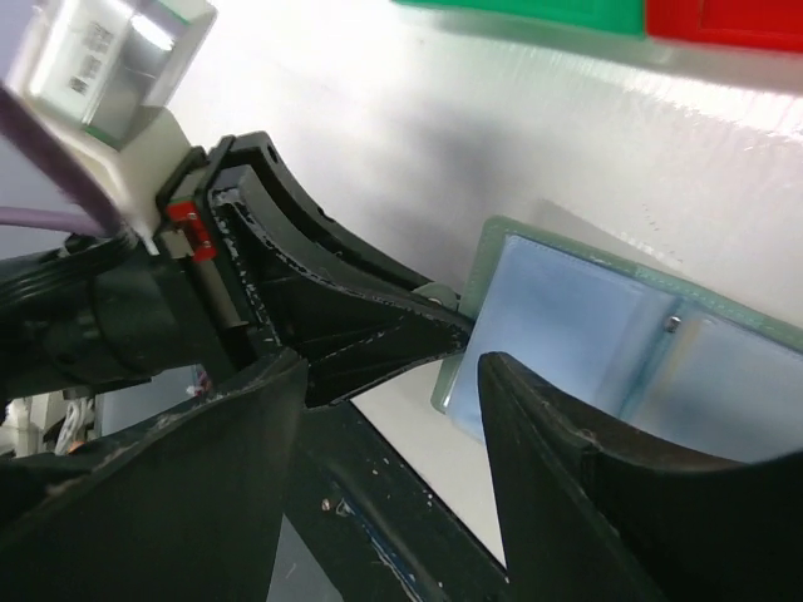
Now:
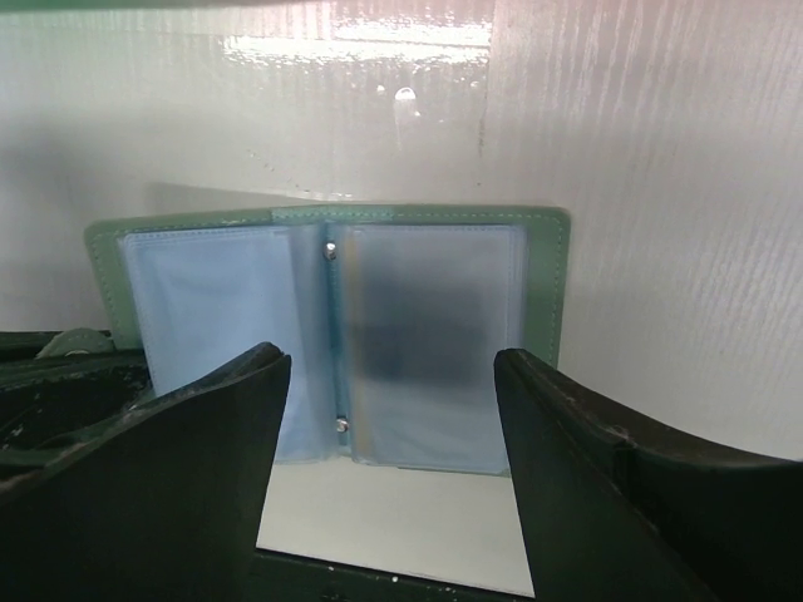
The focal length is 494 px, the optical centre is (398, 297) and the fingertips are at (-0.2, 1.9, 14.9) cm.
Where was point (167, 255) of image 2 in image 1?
[532, 263]
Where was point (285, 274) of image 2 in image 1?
[619, 323]
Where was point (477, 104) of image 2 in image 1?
out of view
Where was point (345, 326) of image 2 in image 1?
[648, 393]
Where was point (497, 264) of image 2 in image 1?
out of view
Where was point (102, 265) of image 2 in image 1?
[483, 248]
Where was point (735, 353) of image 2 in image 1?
out of view
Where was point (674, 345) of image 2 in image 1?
out of view
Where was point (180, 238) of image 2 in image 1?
[549, 255]
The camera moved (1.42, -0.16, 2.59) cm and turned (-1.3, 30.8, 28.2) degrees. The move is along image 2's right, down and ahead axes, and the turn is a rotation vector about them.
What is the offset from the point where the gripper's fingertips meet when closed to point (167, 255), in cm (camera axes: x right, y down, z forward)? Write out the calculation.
In image 1: (532, 263)
Lens distortion: small
Without the rotation = (532, 263) rotated by (1.3, -30.8, -28.2) degrees = (235, 258)
Parallax in x = 235 − 167 = 68 px
Pixels from centre = 235 − 398 = -163 px
Depth = (focal length × move right − pixels from centre × move ahead) ÷ parallax = (494 × 1.42 − (-163) × 2.59) ÷ 68 = (701.48 − (-422.17)) ÷ 68 = 1123.65 ÷ 68 = 16.5 cm
Right of the camera = (x − centre x) × depth ÷ focal length = (167 − 398) × 16.5 ÷ 494 = -7.7 cm
Down from the camera = (y − centre y) × depth ÷ focal length = (255 − 297) × 16.5 ÷ 494 = -1.4 cm
Offset = (right, down, depth) − fingertips = (-7.7, -1.4, 16.5) − (-0.2, 1.9, 14.9) = (-7.5, -3.3, 1.6) cm
Would closing now pinch that exact spot? no
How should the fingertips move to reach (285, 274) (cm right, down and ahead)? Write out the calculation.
In image 1: (619, 323)
Lens distortion: small
Without the rotation = (619, 323) rotated by (1.3, -30.8, -28.2) degrees = (335, 274)
Parallax in x = 335 − 285 = 50 px
Pixels from centre = 335 − 398 = -63 px
Depth = (focal length × move right − pixels from centre × move ahead) ÷ parallax = (494 × 1.42 − (-63) × 2.59) ÷ 50 = (701.48 − (-163.17)) ÷ 50 = 864.65 ÷ 50 = 17.3 cm
Right of the camera = (x − centre x) × depth ÷ focal length = (285 − 398) × 17.3 ÷ 494 = -4.0 cm
Down from the camera = (y − centre y) × depth ÷ focal length = (274 − 297) × 17.3 ÷ 494 = -0.8 cm
Offset = (right, down, depth) − fingertips = (-4.0, -0.8, 17.3) − (-0.2, 1.9, 14.9) = (-3.8, -2.7, 2.4) cm
Would closing now pinch that exact spot? no
